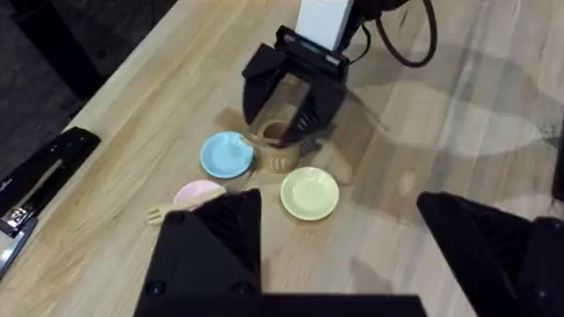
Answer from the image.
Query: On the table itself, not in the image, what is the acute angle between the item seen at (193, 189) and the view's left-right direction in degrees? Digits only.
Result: 23
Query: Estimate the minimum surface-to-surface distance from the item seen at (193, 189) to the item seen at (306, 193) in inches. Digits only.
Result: 3.4
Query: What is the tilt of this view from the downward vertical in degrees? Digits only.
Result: 29
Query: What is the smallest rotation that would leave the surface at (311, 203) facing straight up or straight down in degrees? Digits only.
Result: 4
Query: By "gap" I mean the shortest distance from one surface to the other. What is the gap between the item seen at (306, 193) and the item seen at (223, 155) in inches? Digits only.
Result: 2.2
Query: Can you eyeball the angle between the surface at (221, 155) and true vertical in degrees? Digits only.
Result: 87
